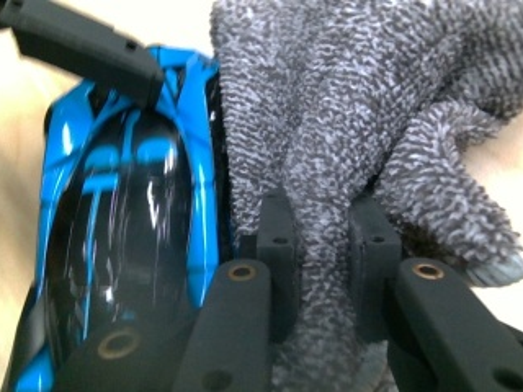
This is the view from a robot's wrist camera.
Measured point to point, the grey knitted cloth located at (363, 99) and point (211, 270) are 6.1 cm apart.
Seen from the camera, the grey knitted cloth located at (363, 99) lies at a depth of 7.5 cm.
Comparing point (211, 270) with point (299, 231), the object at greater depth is point (211, 270).
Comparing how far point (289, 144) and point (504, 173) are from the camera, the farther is point (504, 173).
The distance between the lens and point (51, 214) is 11.8 cm.
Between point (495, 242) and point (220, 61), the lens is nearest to point (495, 242).
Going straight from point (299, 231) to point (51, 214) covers 8.7 cm.
